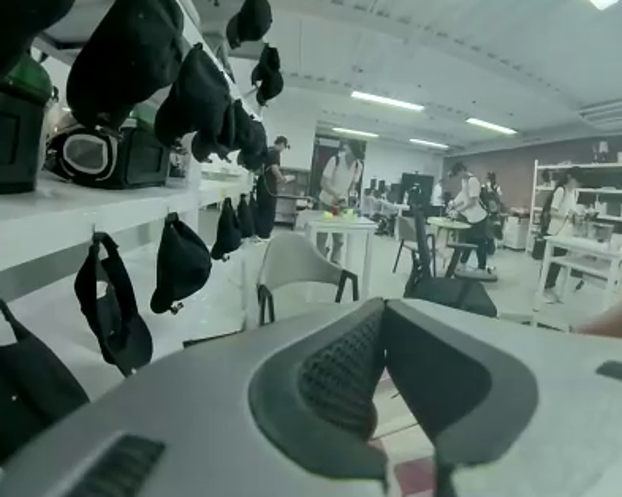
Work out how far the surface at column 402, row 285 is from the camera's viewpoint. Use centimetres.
267.7cm or so.
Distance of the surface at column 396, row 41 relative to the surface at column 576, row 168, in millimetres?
Looks like 3803mm.
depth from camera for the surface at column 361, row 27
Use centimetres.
The surface at column 361, row 27 sits about 164.6cm away.
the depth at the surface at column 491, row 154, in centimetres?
382.8cm or so.
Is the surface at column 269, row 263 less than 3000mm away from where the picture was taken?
Yes
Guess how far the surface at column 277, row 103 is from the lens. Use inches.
Roughly 166.7in.
